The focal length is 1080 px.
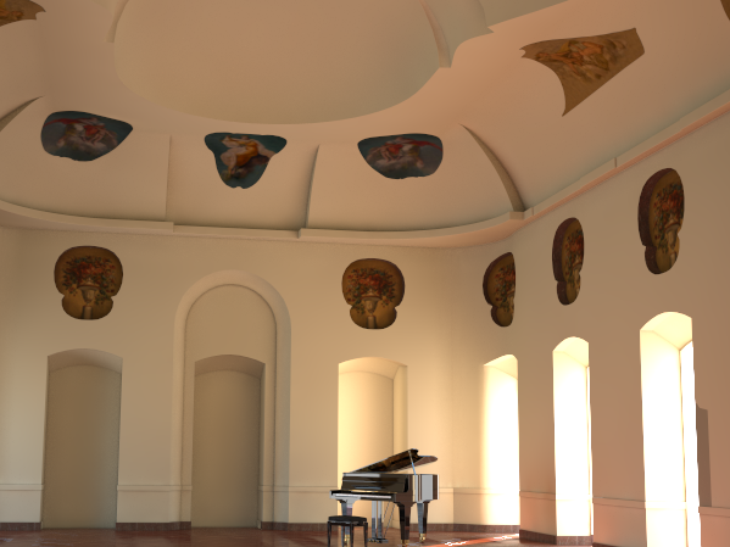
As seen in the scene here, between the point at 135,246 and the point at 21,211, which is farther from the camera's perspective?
the point at 135,246

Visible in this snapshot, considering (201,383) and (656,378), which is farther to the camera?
(201,383)

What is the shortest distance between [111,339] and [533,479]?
773cm

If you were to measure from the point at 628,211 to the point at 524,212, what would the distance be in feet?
11.4

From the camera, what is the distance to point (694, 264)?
13.4 m

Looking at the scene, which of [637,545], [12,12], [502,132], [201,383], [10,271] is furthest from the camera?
[201,383]

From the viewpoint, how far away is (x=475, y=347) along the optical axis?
20.3 m

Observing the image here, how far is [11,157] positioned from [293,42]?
5.01 metres

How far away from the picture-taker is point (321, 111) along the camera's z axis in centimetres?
1793

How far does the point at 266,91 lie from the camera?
58.8ft

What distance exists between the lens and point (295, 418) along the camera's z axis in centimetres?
1964

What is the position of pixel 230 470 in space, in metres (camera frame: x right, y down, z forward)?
(-2.53, 3.73, 20.22)

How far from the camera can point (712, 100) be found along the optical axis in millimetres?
12854

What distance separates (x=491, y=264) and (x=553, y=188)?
3.13 m

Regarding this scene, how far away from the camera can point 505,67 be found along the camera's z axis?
15.5 metres

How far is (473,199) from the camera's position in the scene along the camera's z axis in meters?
19.4

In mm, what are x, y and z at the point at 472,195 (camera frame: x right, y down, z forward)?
(1895, -1382, 19375)

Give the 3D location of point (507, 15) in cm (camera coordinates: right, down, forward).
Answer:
(179, -326, 1385)

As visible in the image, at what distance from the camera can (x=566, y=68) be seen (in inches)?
594

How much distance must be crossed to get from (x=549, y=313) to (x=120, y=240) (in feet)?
25.4

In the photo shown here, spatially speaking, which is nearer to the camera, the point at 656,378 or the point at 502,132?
the point at 656,378

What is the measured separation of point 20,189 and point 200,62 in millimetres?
3845

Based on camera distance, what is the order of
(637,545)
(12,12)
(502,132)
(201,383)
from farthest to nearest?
(201,383), (502,132), (637,545), (12,12)
